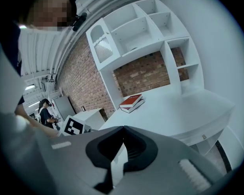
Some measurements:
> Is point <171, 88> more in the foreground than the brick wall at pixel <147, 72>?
yes
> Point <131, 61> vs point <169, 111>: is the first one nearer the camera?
no
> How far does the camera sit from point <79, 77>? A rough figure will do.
1.17 metres
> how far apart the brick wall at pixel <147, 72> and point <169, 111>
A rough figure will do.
0.56 metres
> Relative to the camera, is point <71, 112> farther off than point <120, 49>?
yes
